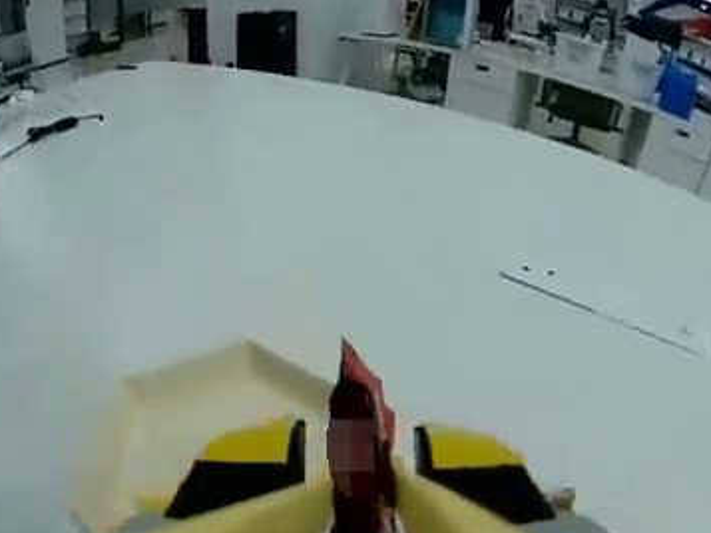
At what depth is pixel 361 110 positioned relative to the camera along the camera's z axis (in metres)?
0.951

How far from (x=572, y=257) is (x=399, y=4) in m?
2.397

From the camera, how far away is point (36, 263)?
420 millimetres

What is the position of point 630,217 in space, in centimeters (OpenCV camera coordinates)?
(47.8, -7.8, 62.0)

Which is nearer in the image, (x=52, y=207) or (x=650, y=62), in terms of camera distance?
(x=52, y=207)

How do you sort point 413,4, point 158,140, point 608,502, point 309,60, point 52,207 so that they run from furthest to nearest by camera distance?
point 309,60, point 413,4, point 158,140, point 52,207, point 608,502

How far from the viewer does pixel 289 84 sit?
1130 millimetres

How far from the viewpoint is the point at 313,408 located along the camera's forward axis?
0.303 m

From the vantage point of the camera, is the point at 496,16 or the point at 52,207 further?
the point at 496,16

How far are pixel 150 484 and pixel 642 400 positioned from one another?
42.4cm

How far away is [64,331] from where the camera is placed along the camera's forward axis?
34.7 centimetres

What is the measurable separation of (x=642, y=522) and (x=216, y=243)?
519 millimetres

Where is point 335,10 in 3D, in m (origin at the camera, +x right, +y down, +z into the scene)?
(-0.149, -1.824, 2.618)

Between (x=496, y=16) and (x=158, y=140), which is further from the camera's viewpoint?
(x=496, y=16)

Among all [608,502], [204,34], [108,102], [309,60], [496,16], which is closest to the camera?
[608,502]

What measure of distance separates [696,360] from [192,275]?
57.8 cm

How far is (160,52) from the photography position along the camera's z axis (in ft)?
14.999

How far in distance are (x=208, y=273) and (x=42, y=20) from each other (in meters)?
6.209

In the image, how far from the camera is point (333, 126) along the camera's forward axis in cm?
84.0

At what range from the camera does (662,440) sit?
284 mm

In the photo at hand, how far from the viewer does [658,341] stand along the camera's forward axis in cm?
38.7

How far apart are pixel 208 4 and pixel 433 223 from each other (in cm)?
317.7

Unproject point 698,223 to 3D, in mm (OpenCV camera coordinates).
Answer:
(680, -73, 631)
